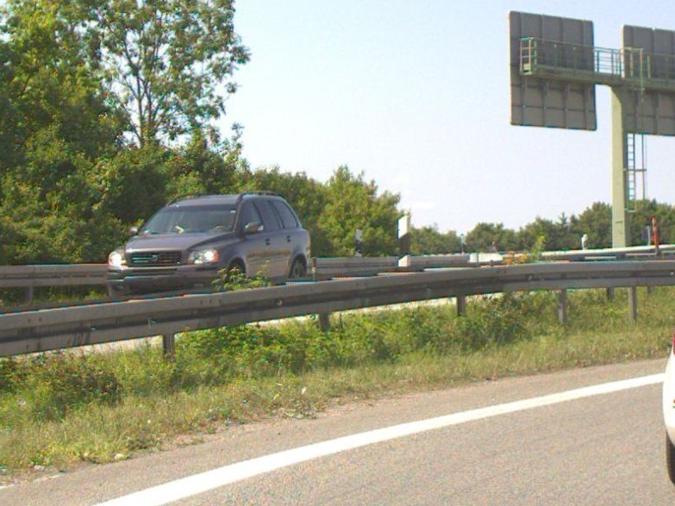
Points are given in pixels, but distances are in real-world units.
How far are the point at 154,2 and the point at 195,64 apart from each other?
4.95 ft

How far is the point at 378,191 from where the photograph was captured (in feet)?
240

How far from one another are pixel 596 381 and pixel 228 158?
3121 centimetres

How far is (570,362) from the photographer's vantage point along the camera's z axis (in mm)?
28777

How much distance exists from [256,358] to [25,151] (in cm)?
2436

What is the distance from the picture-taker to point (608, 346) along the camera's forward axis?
3093cm

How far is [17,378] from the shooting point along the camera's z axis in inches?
859

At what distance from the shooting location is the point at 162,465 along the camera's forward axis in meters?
17.6

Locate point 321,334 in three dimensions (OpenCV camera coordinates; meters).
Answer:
(-0.16, 0.79, 28.63)

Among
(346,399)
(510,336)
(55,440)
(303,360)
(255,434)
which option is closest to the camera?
(55,440)

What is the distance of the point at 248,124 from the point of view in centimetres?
6064

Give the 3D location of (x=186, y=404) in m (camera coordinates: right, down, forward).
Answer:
(-1.13, 1.13, 22.06)

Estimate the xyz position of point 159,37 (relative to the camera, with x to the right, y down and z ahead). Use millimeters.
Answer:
(-3813, -4600, 63497)

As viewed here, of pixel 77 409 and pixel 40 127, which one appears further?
pixel 40 127

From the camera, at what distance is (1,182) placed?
48603mm

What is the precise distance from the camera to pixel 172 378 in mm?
23388

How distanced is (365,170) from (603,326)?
38.0m

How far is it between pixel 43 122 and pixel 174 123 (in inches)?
105

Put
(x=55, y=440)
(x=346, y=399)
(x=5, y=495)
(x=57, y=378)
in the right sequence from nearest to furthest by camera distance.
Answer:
(x=5, y=495), (x=55, y=440), (x=57, y=378), (x=346, y=399)

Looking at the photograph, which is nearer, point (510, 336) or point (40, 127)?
point (510, 336)

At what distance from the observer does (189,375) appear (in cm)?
2384

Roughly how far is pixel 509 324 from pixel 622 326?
9.30ft

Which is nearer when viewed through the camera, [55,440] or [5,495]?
[5,495]
